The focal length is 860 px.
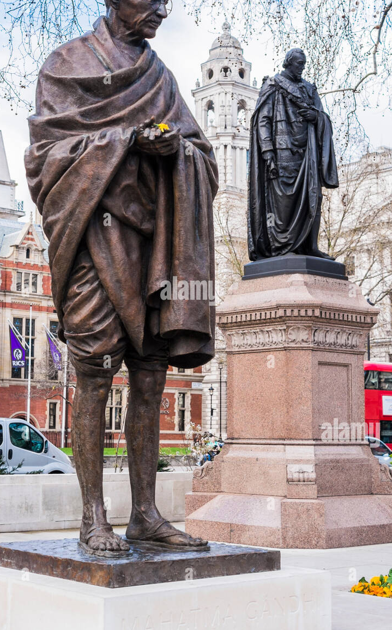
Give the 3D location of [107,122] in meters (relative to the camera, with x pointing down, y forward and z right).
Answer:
(-0.96, 4.30, -0.44)

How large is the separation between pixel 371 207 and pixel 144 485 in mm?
28768

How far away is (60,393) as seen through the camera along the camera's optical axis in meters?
59.2

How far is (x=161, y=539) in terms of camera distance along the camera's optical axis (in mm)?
4407

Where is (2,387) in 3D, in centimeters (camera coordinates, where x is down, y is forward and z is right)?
(506, 6008, -1356)

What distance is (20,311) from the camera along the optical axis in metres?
62.6

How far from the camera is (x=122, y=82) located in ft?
14.4

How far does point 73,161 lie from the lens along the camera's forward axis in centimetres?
418

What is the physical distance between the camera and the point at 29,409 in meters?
60.8

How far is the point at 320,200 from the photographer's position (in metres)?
10.7

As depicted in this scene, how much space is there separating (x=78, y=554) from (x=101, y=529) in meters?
0.16

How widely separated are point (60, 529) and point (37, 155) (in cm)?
812

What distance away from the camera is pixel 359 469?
31.8 feet

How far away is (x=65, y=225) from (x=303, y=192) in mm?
6674

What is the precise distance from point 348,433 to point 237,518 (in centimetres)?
165

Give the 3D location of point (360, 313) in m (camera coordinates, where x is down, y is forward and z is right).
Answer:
(-0.02, 10.05, 1.92)

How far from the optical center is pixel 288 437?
9411mm

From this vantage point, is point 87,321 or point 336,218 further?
point 336,218

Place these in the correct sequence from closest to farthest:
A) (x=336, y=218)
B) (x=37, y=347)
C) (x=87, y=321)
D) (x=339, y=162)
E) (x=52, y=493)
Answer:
1. (x=87, y=321)
2. (x=52, y=493)
3. (x=339, y=162)
4. (x=336, y=218)
5. (x=37, y=347)

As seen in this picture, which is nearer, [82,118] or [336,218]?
[82,118]

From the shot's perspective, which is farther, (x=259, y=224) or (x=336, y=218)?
(x=336, y=218)

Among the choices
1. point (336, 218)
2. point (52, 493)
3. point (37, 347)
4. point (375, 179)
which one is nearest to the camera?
point (52, 493)

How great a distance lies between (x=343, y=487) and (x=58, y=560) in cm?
596
